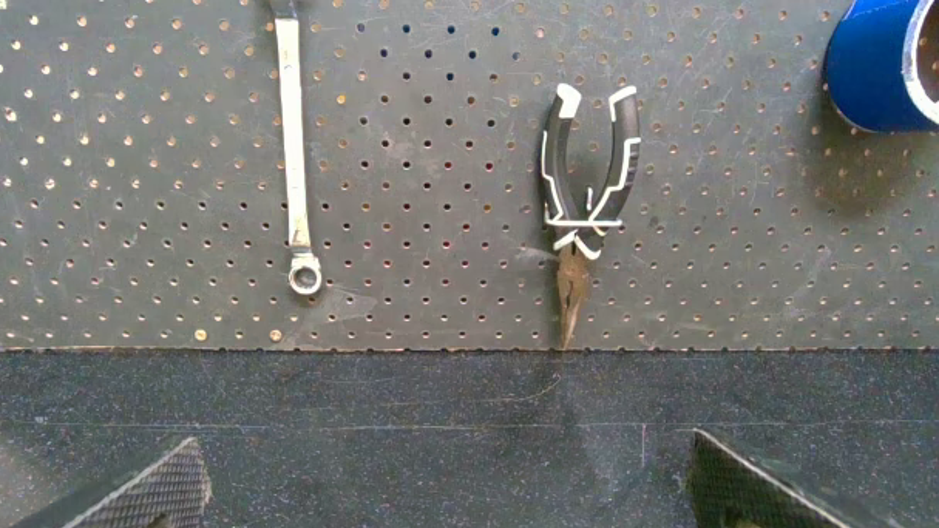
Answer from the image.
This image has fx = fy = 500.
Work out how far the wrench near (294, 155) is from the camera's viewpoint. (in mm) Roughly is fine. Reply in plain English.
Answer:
It's about 300 mm away.
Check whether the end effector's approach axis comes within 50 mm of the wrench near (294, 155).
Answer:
No.
